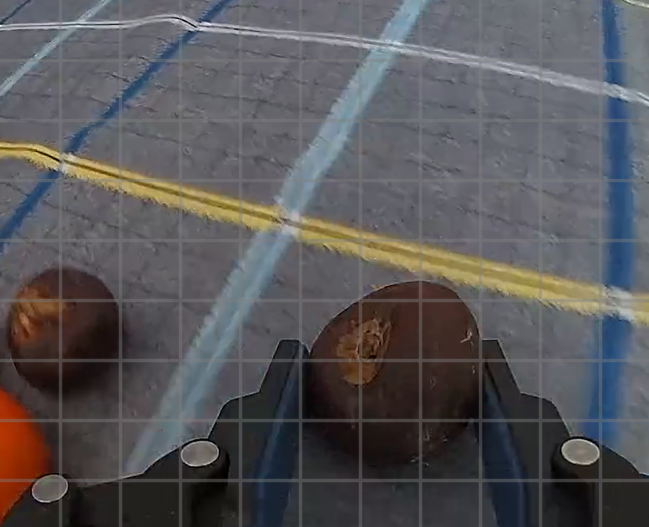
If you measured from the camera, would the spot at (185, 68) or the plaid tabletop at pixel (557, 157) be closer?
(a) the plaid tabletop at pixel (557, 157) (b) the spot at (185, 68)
a
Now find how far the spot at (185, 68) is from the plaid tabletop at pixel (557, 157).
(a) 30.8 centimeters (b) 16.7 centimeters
b
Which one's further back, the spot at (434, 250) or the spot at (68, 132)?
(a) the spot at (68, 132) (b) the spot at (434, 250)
a
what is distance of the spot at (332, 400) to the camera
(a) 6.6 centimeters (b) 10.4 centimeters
b
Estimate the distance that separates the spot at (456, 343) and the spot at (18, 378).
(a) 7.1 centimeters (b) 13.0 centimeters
b
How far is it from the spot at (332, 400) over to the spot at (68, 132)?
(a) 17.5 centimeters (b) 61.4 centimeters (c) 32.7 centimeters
a
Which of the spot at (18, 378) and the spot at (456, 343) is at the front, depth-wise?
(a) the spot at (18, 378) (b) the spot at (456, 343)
b
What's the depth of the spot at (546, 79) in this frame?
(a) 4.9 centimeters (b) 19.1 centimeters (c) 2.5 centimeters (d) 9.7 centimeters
b
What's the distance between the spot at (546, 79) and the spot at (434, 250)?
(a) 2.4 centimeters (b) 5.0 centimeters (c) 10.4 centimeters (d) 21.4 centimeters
c
